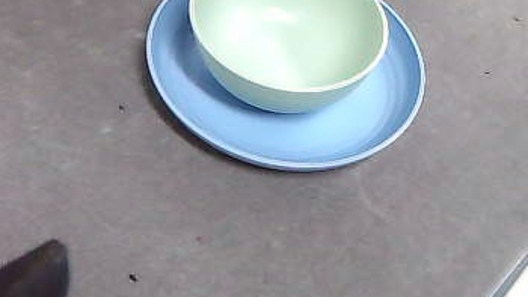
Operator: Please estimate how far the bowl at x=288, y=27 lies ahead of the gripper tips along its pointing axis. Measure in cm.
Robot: 40.0 cm
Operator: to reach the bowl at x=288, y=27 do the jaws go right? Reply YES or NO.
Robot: NO
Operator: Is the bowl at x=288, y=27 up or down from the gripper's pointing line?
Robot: down
